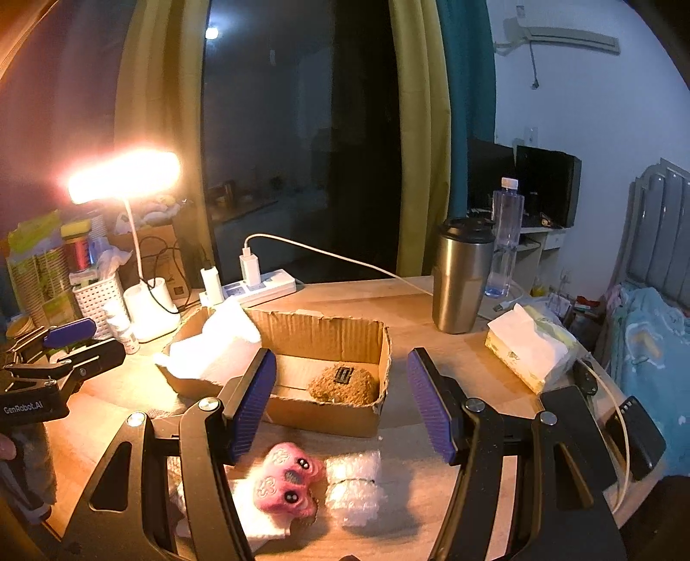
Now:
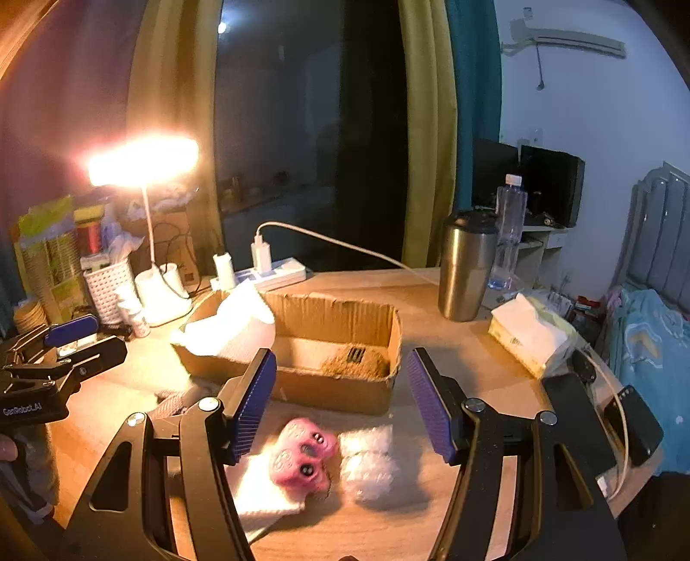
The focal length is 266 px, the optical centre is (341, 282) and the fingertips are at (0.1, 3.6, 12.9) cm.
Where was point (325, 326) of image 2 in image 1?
[313, 344]
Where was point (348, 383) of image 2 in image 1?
[334, 408]
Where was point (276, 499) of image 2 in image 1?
[261, 524]
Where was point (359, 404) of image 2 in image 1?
[347, 427]
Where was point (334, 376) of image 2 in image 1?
[319, 400]
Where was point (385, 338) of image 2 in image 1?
[375, 356]
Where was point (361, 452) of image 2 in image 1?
[346, 479]
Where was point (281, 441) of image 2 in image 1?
[266, 467]
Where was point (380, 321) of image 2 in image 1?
[369, 338]
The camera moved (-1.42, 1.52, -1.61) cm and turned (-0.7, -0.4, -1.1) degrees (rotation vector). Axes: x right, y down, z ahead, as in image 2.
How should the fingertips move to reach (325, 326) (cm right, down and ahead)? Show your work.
Match in image 1: (313, 344)
Lens distortion: small
Corrected for the turn = (313, 344) rotated by (0.7, 0.4, 1.1) degrees = (314, 340)
Parallax in y = 340 − 326 = 14 px
Pixels from centre = 340 − 282 = 58 px
Depth = (focal length × move down − pixels from centre × move ahead) / parallax = (266 × 1.52 − 58 × (-1.61)) / 14 = (404.32 − (-93.38)) / 14 = 497.7 / 14 = 35.5 cm
Right of the camera = (x − centre x) × depth / focal length = (325 − 341) × 35.5 / 266 = -2.1 cm
Down from the camera = (y − centre y) × depth / focal length = (326 − 282) × 35.5 / 266 = 5.9 cm
Offset = (right, down, depth) − fingertips = (-2.1, 5.9, 35.5) − (0.1, 3.6, 12.9) = (-2.2, 2.3, 22.6) cm
Between the fingers? no
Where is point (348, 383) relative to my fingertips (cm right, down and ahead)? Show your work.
Match in image 1: (334, 408)
Lens distortion: too large to triangulate
Depth ≈ 22.5 cm
Right of the camera ≈ 0.6 cm
Down from the camera ≈ 9.1 cm
Offset = (right, down, depth) − fingertips = (0.6, 9.1, 22.5) − (0.1, 3.6, 12.9) = (0.5, 5.5, 9.6) cm
Between the fingers? no
